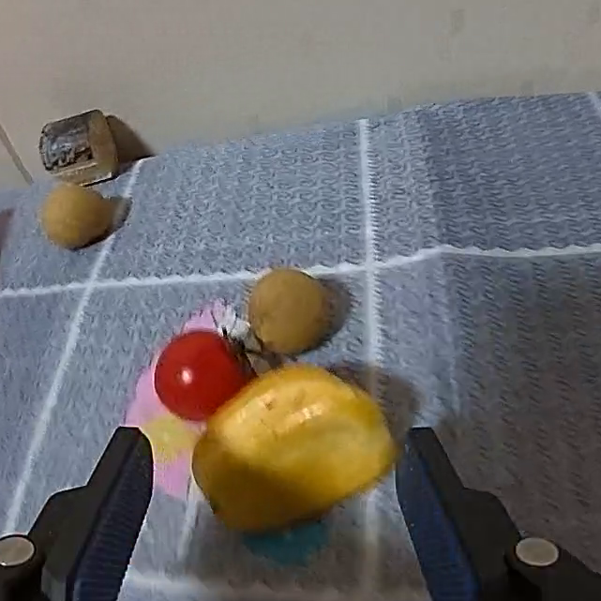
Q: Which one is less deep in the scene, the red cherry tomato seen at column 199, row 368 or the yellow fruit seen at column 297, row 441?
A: the yellow fruit
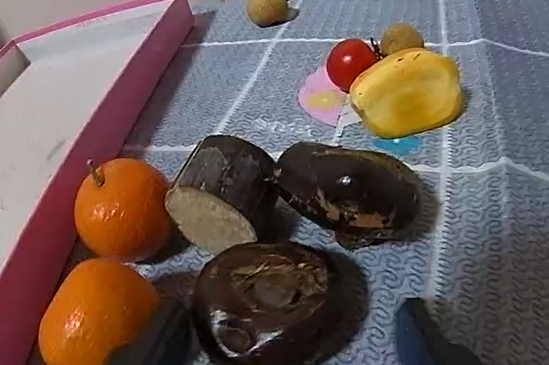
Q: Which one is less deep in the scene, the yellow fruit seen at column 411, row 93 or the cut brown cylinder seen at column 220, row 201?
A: the cut brown cylinder
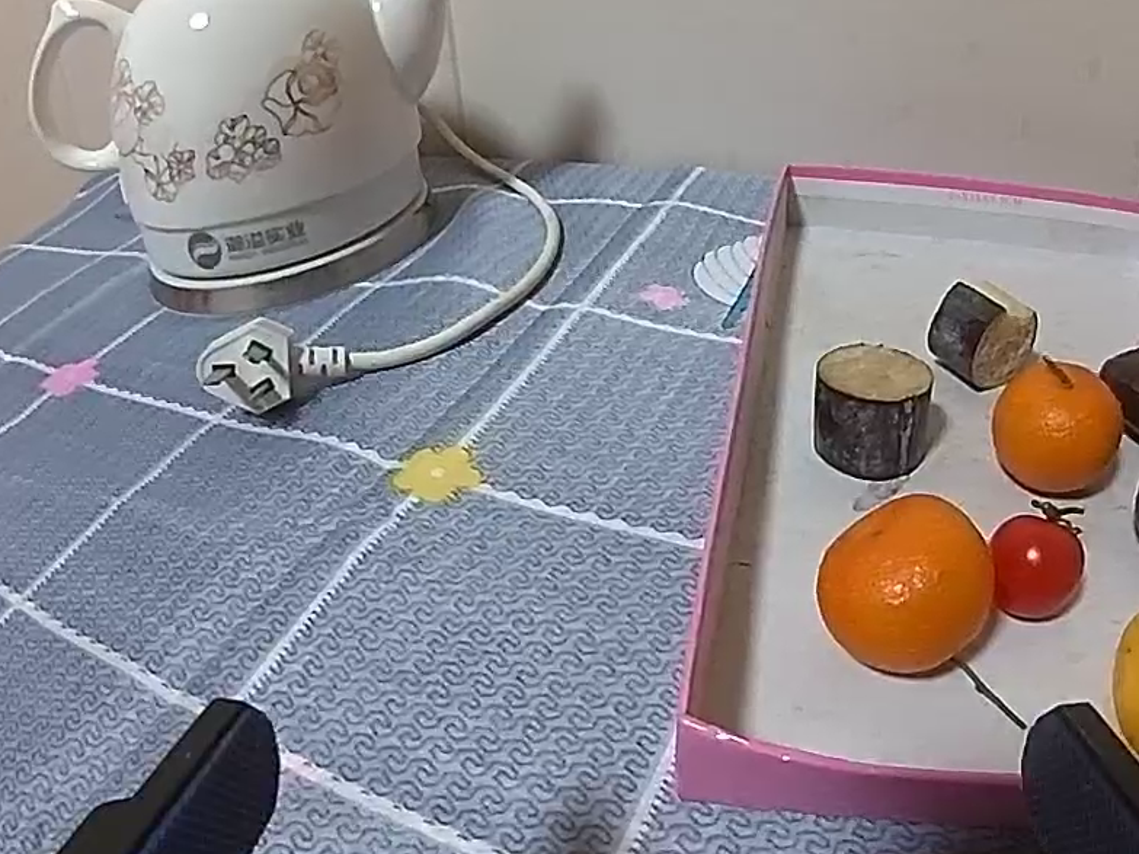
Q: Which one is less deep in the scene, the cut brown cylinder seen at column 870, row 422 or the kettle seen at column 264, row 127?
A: the cut brown cylinder
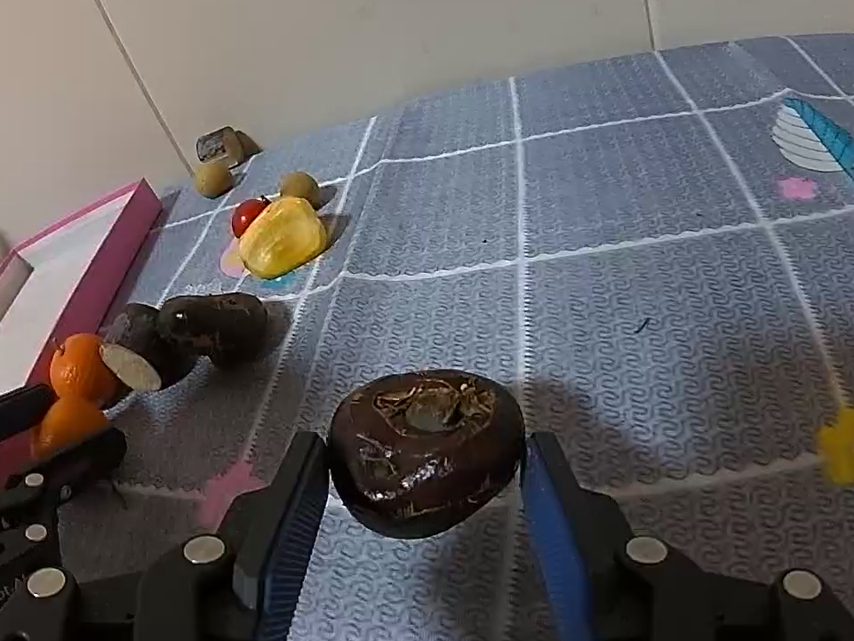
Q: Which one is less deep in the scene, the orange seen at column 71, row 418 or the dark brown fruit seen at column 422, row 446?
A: the dark brown fruit
